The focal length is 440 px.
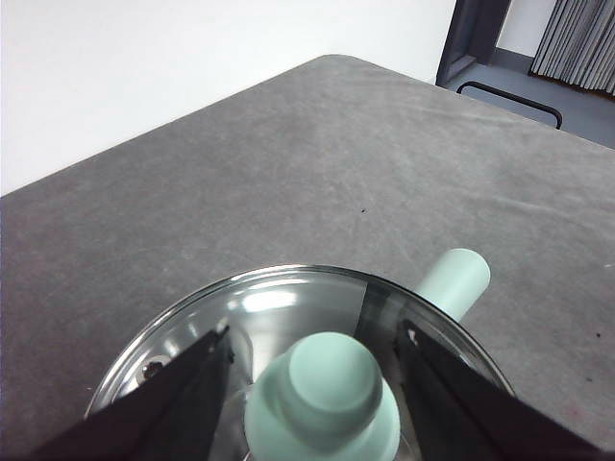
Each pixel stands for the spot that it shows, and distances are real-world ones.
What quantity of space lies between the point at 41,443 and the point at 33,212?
0.234 meters

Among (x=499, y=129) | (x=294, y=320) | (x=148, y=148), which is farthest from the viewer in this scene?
(x=499, y=129)

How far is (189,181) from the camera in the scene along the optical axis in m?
0.481

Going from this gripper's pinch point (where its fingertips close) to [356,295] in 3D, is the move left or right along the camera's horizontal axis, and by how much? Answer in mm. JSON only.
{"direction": "right", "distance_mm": 20}

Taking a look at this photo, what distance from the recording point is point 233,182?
0.488 m

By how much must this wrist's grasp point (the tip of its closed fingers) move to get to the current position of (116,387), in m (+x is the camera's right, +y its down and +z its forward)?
(-0.075, 0.029, 0.041)

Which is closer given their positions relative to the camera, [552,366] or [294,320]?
[294,320]

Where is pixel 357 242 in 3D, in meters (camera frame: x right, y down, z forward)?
(0.043, 0.012, 0.437)

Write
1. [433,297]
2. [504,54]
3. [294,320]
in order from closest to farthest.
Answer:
[294,320] → [433,297] → [504,54]

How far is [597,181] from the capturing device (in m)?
0.562

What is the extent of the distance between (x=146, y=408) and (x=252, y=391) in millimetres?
69

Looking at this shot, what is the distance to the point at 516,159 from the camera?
1.911ft

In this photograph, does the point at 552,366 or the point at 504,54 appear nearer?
the point at 552,366

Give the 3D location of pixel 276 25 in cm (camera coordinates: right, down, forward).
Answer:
(-5.7, -30.3, 64.6)

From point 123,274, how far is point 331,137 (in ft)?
1.044

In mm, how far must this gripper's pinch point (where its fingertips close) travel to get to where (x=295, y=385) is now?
15

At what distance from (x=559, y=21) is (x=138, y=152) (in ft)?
9.729

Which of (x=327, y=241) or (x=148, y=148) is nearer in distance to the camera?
(x=327, y=241)

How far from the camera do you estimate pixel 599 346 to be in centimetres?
37.2

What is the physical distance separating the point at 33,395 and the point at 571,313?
0.434 m

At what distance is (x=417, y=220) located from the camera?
47.1cm

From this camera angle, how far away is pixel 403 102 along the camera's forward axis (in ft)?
2.211

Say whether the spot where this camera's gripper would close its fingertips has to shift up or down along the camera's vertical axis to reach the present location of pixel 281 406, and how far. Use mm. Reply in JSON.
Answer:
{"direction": "down", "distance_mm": 21}

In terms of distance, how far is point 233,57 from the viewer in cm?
60.5

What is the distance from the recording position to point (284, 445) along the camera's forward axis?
12.6 cm

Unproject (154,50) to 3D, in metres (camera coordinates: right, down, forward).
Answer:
(-0.183, -0.206, 0.501)

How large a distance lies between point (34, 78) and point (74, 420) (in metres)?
0.313
